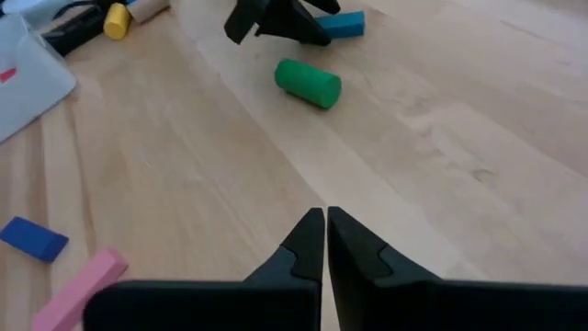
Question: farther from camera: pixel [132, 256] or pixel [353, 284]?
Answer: pixel [132, 256]

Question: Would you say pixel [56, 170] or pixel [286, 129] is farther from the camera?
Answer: pixel [56, 170]

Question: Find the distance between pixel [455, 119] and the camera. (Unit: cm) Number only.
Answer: 23.6

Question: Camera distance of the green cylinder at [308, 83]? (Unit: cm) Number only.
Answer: 27.1

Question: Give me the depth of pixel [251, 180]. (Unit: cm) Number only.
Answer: 26.2

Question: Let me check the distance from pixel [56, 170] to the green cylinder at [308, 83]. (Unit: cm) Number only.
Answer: 31.6

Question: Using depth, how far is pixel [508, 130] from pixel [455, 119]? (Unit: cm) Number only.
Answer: 3.7

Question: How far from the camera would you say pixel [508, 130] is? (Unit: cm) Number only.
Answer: 21.9

